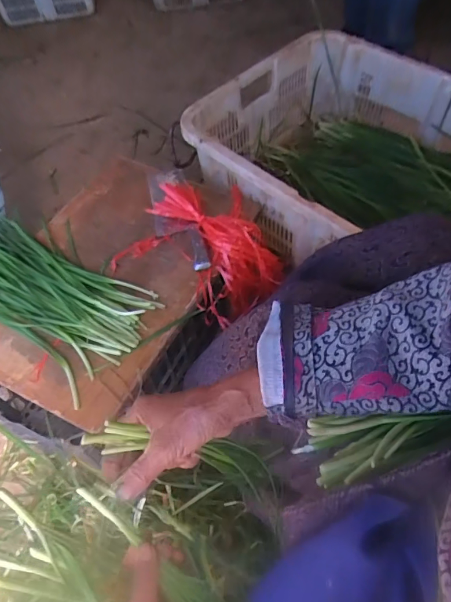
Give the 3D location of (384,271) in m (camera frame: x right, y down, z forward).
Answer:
(0.182, -0.032, 0.494)

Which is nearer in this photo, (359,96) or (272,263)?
(272,263)

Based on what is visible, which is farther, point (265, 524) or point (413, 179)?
point (413, 179)

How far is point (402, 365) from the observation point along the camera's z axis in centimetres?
35.9

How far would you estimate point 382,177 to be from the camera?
3.147 ft

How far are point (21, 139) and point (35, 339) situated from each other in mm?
1160

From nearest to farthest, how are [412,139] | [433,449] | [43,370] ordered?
[433,449] < [43,370] < [412,139]

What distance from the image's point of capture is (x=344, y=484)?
338 mm

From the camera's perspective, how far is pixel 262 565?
539 mm

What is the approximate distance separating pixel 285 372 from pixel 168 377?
0.504 meters

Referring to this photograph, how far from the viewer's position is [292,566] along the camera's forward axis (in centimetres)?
30.7

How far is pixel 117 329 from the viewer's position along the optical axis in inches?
27.41

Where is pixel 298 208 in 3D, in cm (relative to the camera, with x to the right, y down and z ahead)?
(12.7, -15.8, 76.1)

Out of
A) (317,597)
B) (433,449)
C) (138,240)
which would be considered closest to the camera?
(317,597)

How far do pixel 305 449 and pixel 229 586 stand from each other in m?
0.284

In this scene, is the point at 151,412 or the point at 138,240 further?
the point at 138,240

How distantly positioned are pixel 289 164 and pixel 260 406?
0.744 meters

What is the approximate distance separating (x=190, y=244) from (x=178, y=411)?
18.18 inches

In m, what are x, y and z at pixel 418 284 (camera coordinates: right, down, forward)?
(0.174, -0.013, 0.386)

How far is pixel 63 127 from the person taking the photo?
1.647 metres

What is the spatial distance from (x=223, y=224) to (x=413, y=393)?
51.2cm

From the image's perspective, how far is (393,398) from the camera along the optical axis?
0.353m

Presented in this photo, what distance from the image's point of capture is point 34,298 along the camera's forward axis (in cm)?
73.2
